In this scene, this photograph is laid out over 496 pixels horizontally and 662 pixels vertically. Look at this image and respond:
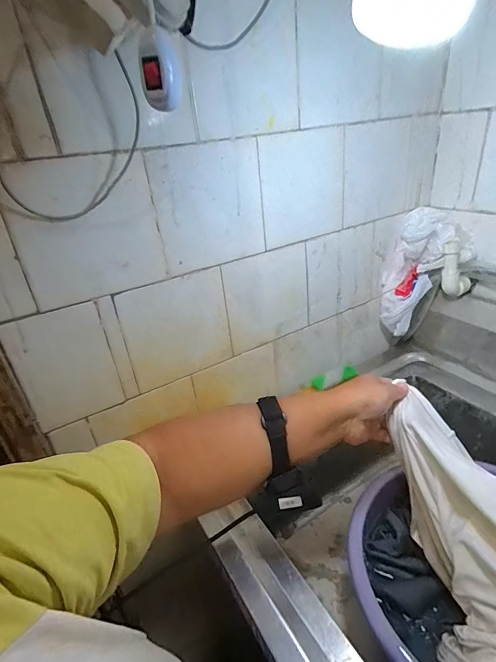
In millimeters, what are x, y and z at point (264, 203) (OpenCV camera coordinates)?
(23, -179, 507)

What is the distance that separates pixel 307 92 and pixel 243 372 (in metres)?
0.409

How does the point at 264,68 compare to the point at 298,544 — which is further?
the point at 298,544

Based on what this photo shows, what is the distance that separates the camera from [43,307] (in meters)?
0.411

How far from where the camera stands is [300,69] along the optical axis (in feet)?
1.539

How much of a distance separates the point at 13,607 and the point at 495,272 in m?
0.730

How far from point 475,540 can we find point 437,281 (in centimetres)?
43.9

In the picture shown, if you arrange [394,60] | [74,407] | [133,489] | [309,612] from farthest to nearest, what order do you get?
[394,60] > [74,407] > [309,612] > [133,489]

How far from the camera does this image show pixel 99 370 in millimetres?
475

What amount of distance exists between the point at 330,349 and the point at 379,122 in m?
0.377

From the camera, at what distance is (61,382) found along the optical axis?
0.454 m

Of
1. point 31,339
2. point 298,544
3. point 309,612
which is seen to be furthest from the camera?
point 298,544

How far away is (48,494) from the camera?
0.259m

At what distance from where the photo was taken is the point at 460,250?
0.628 metres

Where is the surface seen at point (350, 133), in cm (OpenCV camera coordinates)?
(15.2, -29.1, 53.6)

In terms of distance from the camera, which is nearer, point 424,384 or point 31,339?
point 31,339

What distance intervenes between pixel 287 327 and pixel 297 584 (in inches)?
13.90

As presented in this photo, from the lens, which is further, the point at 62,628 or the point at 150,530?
the point at 150,530

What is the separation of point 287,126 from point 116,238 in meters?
0.267

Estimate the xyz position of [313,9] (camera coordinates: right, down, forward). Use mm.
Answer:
(82, -404, 457)

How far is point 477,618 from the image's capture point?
38.2 centimetres

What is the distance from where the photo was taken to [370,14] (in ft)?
0.749

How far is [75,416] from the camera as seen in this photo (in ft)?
1.547
